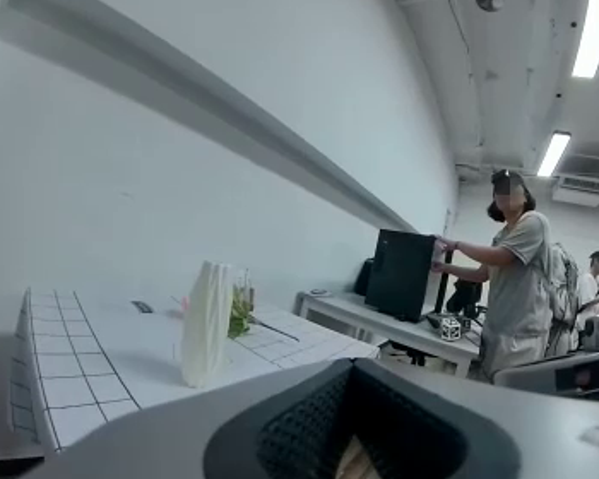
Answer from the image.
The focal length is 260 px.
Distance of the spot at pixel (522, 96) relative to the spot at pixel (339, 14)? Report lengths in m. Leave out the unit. 2.53
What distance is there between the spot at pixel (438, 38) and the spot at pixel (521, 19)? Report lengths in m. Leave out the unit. 0.76
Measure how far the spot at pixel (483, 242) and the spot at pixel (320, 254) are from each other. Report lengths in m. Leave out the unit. 3.90
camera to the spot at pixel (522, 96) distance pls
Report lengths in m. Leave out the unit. 2.01
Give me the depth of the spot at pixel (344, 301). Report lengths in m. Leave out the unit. 1.57
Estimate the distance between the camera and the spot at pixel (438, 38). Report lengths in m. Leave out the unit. 1.76
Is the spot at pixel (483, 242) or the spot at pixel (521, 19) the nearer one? spot at pixel (521, 19)
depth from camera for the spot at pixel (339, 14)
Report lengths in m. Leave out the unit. 1.09
